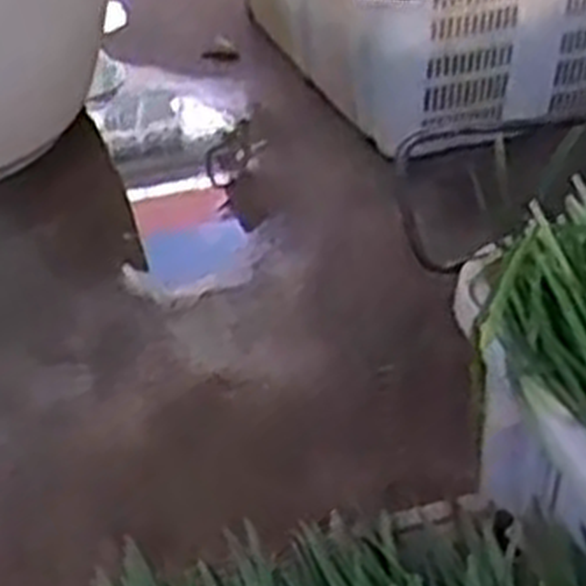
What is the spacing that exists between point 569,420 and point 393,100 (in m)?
0.943

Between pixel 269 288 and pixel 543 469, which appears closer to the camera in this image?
pixel 543 469

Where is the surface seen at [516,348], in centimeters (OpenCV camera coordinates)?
(12.8, 3.2, 73.5)

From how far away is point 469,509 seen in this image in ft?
2.525

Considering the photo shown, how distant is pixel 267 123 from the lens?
6.056 feet

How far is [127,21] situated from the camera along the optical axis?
2.017 meters

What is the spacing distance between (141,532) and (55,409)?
251mm

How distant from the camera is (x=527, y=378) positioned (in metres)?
0.729

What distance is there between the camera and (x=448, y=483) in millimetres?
1164

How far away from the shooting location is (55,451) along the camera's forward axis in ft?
3.967

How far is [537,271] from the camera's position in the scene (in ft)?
2.449

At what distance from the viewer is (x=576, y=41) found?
1550 millimetres

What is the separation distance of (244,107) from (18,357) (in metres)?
0.673

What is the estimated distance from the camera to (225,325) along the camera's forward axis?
1.350 meters

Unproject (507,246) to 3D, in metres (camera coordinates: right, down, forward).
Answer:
(0.131, -0.028, 0.784)

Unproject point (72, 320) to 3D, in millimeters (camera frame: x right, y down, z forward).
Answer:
(-247, 30, 1400)

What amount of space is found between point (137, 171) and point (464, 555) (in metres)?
1.250

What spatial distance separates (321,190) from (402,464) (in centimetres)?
53.5

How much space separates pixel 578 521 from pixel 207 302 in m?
0.720
